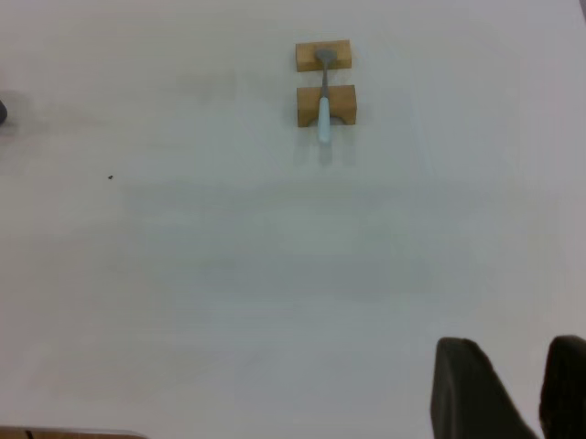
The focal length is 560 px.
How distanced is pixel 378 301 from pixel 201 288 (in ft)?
0.519

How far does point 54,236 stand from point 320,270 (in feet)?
0.831

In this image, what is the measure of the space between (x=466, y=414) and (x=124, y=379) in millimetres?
420

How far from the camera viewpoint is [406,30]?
2.144 feet

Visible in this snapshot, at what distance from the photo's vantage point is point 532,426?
44.1 cm

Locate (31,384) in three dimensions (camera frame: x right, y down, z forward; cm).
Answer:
(-21.2, 13.2, 46.4)

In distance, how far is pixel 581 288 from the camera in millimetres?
496

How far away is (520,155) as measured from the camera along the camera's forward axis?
1.856 feet

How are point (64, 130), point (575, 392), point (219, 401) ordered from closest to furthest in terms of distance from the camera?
point (575, 392), point (219, 401), point (64, 130)

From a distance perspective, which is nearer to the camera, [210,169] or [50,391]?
[50,391]

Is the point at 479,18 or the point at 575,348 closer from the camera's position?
the point at 575,348

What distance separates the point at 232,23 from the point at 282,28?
61mm

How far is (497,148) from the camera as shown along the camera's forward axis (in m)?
0.571

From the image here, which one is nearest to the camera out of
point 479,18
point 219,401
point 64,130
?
point 219,401

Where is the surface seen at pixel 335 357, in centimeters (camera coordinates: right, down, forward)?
(4.0, 11.2, 47.0)

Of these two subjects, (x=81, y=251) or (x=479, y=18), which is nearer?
(x=81, y=251)

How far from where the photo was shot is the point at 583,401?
0.371 feet

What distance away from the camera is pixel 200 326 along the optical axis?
1.589ft

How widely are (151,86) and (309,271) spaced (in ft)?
0.928

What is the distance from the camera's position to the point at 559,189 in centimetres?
54.6

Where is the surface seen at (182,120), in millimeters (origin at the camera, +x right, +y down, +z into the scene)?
(-113, -112, 595)

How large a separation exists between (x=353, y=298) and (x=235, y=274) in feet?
0.357

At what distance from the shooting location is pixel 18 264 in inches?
20.34
